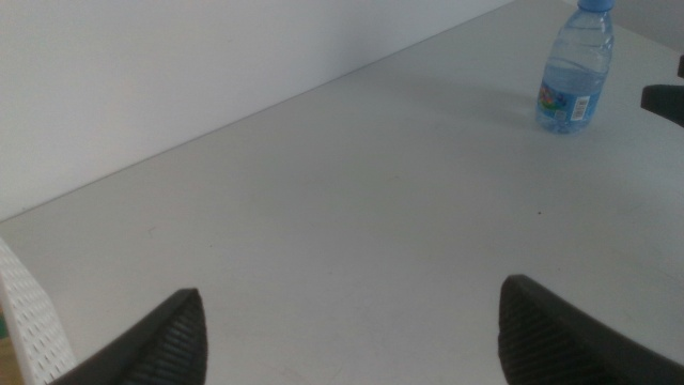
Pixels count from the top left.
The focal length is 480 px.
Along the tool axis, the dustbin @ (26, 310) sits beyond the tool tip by 0.213 meters.
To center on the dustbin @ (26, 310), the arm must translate left.
